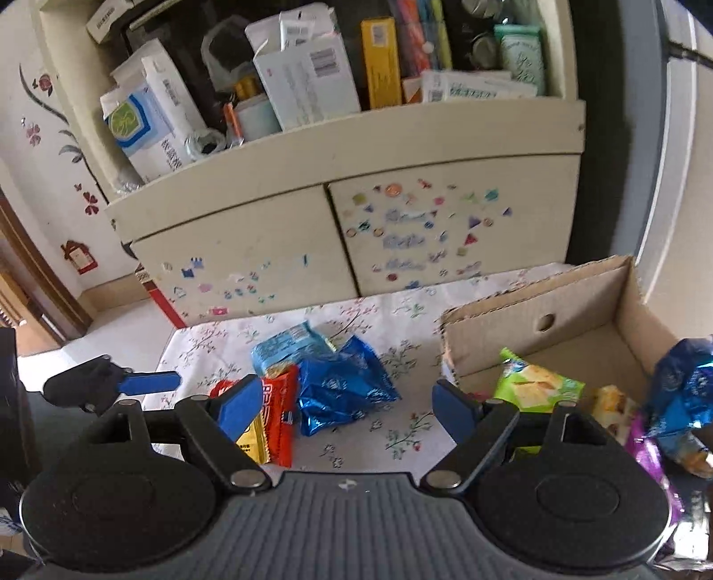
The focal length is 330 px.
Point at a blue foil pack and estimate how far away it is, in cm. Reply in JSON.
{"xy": [345, 383], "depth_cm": 25.6}
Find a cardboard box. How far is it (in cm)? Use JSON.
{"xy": [602, 337], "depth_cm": 24.4}
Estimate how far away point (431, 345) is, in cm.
31.8
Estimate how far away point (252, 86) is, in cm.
27.2
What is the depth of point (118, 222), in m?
0.327
